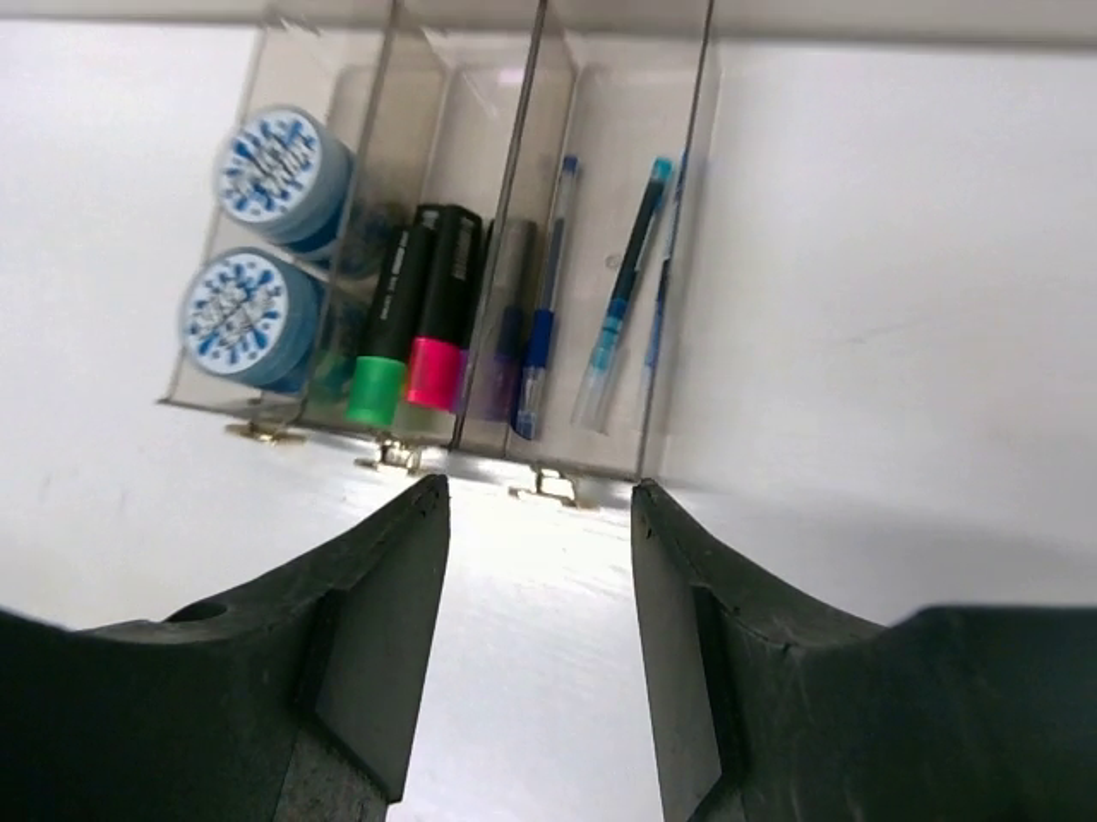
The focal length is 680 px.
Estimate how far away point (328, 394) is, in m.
0.322
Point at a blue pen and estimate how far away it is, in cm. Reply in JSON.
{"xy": [588, 415], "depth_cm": 33.4}
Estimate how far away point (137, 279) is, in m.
0.431
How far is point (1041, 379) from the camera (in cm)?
28.3
